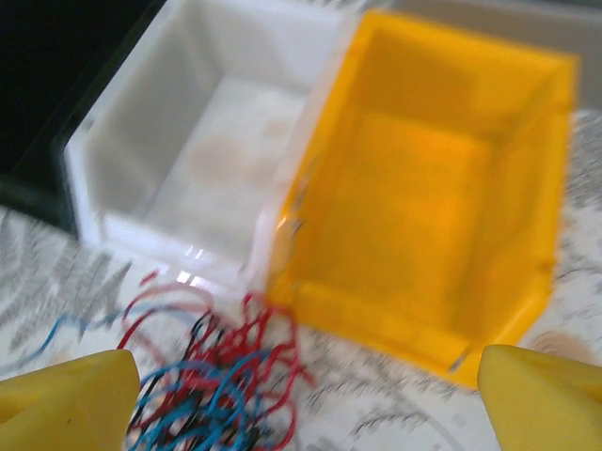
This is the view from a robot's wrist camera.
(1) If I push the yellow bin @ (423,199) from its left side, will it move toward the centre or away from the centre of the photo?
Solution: away from the centre
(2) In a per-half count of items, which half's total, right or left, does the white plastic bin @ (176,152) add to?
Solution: left
